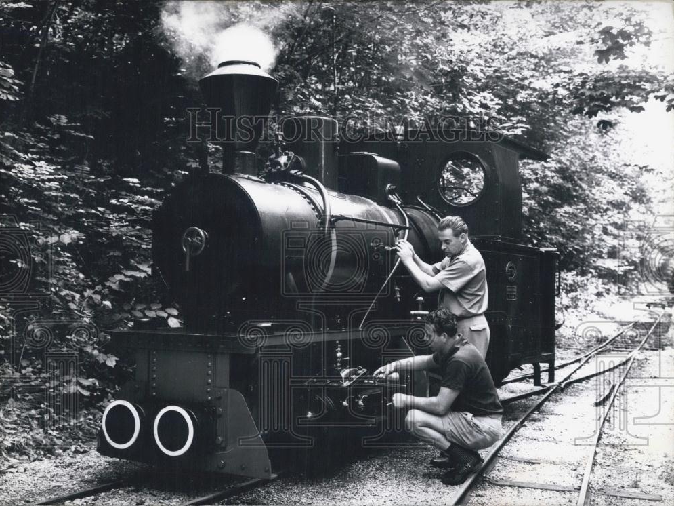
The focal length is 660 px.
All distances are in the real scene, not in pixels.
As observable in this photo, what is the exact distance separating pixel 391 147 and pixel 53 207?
3.39m

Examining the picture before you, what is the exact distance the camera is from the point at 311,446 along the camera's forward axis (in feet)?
14.9

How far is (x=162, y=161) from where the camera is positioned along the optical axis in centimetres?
776

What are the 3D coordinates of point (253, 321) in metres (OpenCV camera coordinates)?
(-0.55, 0.45, 4.32)

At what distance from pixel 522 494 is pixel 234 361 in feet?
7.06

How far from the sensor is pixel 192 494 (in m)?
4.16

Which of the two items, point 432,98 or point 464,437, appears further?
point 432,98

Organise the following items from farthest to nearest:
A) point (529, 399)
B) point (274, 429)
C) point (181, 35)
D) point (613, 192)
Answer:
point (613, 192)
point (529, 399)
point (181, 35)
point (274, 429)

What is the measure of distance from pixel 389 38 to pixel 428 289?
547 centimetres

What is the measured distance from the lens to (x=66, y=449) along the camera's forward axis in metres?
5.25

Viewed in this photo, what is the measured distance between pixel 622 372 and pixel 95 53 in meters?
9.01

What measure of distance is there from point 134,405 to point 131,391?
20 cm

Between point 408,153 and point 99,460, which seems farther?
point 408,153

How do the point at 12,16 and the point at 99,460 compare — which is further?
the point at 12,16

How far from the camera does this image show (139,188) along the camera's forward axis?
777 cm

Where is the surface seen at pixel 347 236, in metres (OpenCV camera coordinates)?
(0.08, -0.12, 4.82)

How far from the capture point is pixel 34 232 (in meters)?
5.61

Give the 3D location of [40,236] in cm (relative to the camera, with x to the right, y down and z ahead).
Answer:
(-256, -14, 564)

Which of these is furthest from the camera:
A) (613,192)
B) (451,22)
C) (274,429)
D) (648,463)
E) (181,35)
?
(613,192)

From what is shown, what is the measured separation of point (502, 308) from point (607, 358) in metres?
6.86

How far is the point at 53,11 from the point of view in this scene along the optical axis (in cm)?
641

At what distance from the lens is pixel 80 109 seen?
7.06m

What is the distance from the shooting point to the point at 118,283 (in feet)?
20.8
